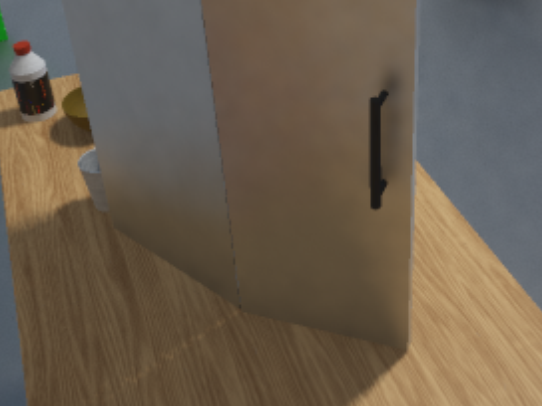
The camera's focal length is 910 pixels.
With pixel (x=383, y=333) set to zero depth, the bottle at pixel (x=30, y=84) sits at 48.9 centimetres.
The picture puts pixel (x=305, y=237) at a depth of 106.7 centimetres.
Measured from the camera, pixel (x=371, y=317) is 110.1 centimetres away.
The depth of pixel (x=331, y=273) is 108.4 centimetres.
